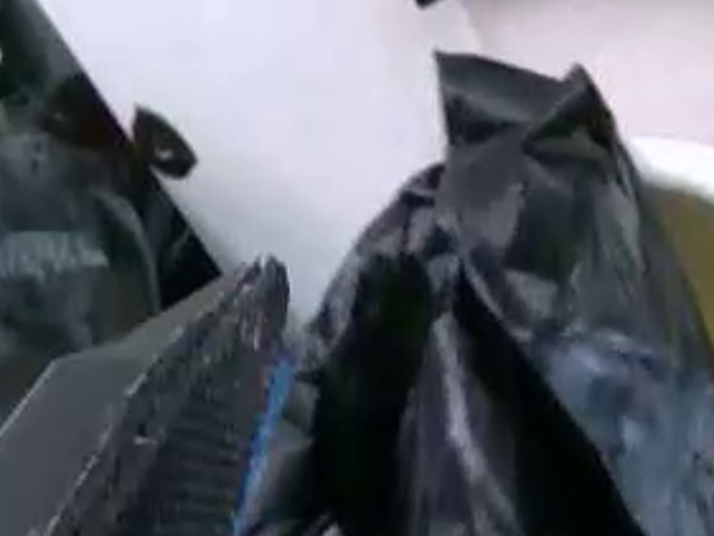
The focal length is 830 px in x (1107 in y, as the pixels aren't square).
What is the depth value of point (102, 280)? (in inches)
31.3 inches.
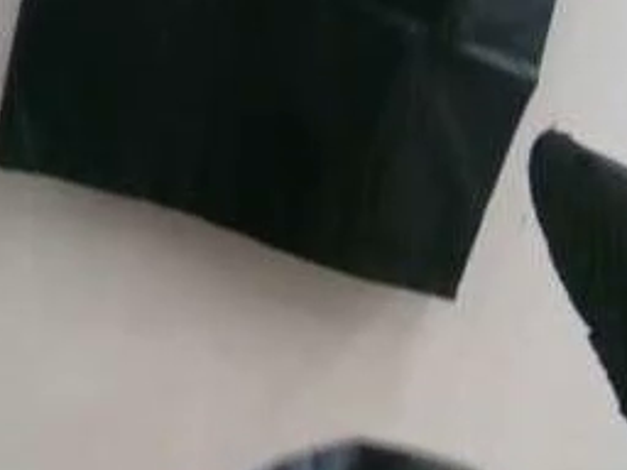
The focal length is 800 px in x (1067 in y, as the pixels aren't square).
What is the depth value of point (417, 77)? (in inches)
18.8 inches.
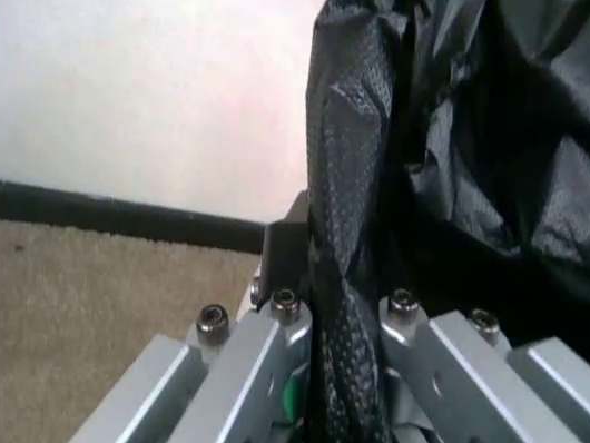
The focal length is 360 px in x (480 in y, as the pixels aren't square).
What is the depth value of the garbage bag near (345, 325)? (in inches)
3.5 inches.
